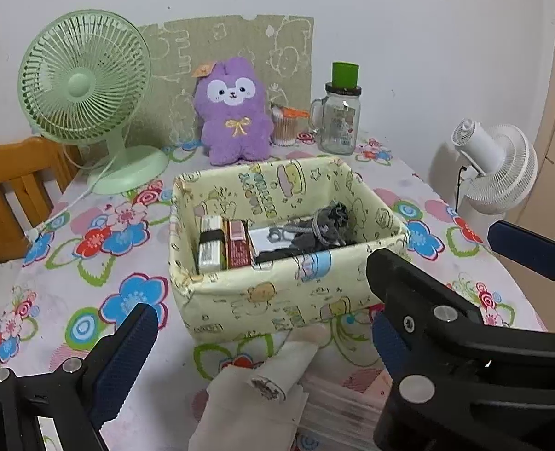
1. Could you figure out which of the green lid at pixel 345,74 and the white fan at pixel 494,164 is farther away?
white fan
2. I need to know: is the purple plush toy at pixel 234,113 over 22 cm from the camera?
yes
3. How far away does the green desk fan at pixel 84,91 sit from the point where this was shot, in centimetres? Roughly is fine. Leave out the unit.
29
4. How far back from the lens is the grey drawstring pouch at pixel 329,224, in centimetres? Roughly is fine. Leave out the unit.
30
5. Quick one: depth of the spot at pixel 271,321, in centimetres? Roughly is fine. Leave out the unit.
23
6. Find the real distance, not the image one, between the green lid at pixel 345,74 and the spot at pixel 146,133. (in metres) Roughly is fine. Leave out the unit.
0.44
